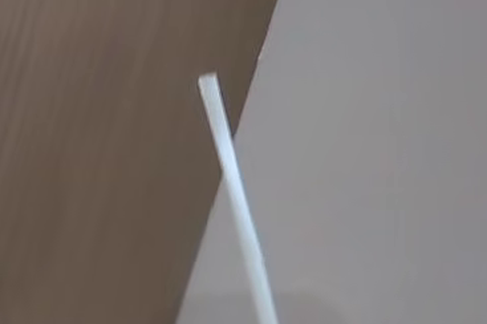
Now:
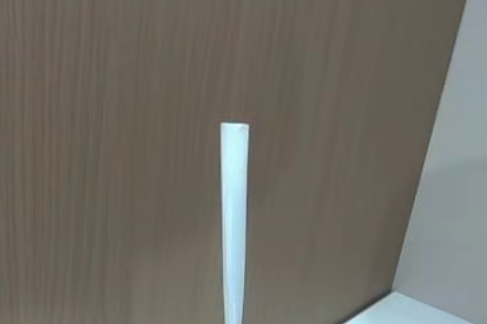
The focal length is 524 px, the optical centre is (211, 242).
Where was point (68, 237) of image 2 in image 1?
out of view
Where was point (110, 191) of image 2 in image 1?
out of view
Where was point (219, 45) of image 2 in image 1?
[11, 133]
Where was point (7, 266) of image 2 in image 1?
out of view
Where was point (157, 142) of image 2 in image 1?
out of view
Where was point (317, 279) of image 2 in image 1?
out of view
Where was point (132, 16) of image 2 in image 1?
out of view
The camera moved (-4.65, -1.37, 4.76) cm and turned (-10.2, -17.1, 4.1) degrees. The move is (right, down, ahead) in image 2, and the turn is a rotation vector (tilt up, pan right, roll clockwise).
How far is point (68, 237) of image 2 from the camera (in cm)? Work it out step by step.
In image 1: out of view, so can't triangulate
Depth by eye ~ 32.1 cm
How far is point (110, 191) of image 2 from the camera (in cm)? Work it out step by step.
In image 1: out of view, so can't triangulate
Depth by eye ~ 33.4 cm
